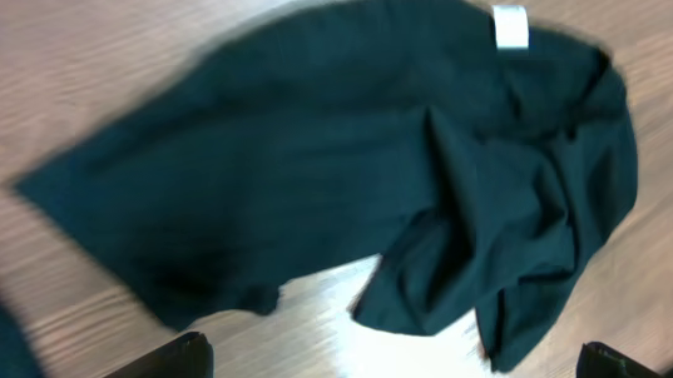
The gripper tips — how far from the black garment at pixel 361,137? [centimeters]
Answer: Around 22.3 cm, I'd say.
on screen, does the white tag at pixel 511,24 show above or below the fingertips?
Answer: In the picture, the white tag at pixel 511,24 is above the fingertips.
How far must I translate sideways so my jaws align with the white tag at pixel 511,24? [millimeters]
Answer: About 93 mm to the right.
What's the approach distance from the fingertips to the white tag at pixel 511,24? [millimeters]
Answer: 292 mm ahead.
